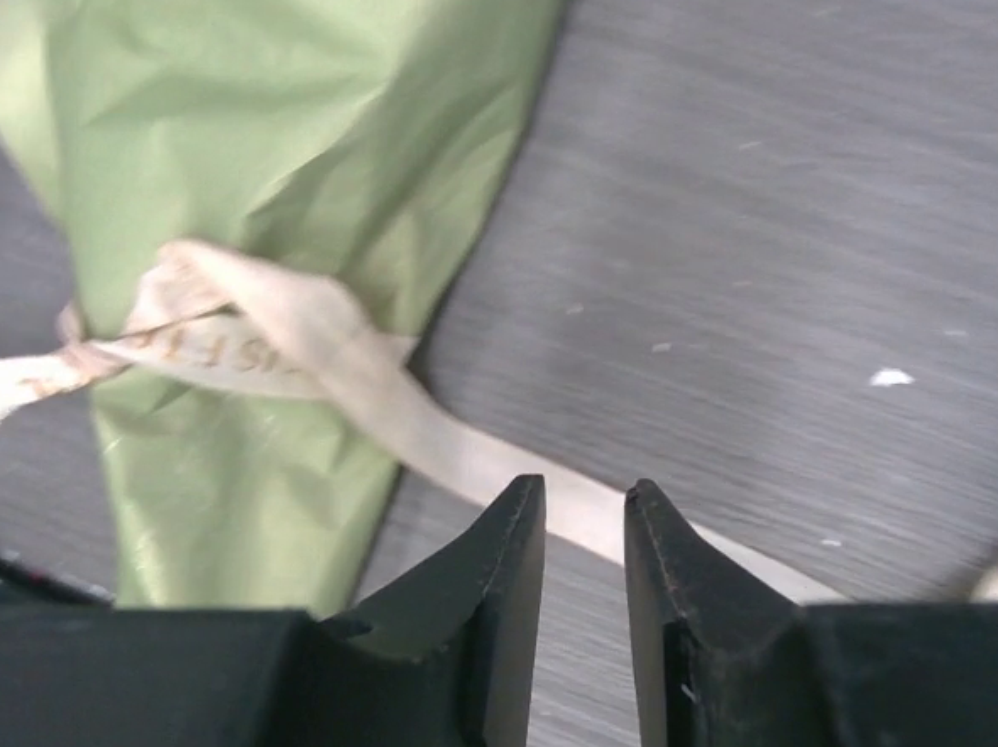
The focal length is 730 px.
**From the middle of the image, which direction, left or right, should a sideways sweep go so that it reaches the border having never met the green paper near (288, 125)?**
Right

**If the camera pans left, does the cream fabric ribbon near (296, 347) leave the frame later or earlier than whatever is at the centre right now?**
Later

